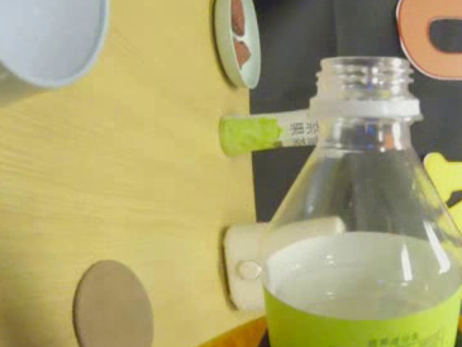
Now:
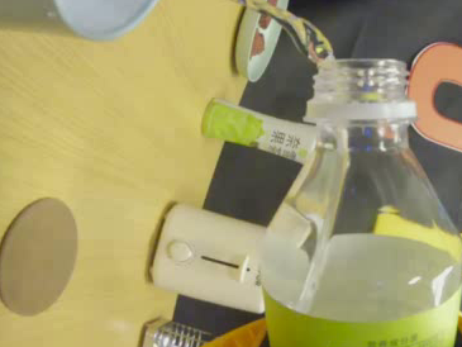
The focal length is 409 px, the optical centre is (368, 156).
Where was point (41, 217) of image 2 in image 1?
[101, 281]
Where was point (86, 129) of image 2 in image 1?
[114, 178]
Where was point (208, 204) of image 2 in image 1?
[266, 211]
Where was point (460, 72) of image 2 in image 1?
[444, 7]
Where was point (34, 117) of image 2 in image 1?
[57, 182]
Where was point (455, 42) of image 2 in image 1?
out of view
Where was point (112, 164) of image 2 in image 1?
[154, 202]
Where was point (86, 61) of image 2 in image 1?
[83, 116]
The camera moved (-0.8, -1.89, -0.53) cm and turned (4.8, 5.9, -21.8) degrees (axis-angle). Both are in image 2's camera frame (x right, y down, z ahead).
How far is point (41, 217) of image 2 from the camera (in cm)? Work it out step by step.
Match in image 1: (101, 281)
Lens distortion: too large to triangulate
Depth: about 25.4 cm
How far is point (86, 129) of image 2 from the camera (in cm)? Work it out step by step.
Match in image 1: (114, 178)
Lens distortion: too large to triangulate
Depth: about 30.8 cm
